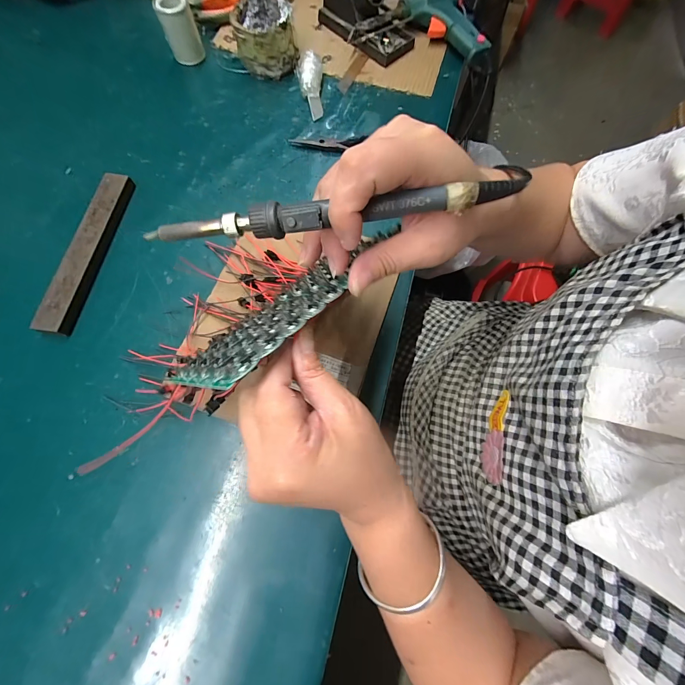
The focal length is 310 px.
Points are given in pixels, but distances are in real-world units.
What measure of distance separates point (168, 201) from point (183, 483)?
13.48 inches

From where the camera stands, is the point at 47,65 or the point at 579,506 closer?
the point at 579,506

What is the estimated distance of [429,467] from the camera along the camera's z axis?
34.1 centimetres

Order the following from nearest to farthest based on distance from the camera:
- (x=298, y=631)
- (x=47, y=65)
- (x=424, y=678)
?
(x=424, y=678) < (x=298, y=631) < (x=47, y=65)

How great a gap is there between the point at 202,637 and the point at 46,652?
12.3 cm

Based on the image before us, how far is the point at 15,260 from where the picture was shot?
1.215ft

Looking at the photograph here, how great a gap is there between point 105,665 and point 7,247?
0.446m

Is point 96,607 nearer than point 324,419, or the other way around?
point 324,419

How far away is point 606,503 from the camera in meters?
0.149

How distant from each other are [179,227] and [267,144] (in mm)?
339

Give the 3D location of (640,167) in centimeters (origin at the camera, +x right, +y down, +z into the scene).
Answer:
(23.3, -13.7, 23.9)

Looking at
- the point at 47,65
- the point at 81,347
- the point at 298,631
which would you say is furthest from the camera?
the point at 47,65

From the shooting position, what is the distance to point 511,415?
24.2cm

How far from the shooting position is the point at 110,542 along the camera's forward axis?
0.276 m

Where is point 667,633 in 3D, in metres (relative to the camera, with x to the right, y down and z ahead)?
(0.134, 0.119, 0.128)

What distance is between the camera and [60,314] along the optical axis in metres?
0.331

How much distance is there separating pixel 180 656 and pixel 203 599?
0.041 meters

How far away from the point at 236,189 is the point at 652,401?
1.501 ft

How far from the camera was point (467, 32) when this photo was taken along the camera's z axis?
477 millimetres

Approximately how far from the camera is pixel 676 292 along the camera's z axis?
6.49 inches

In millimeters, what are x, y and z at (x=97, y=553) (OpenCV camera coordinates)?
(-215, 184, 274)

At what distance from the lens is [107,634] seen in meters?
0.257

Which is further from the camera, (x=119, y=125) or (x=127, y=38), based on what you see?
(x=127, y=38)
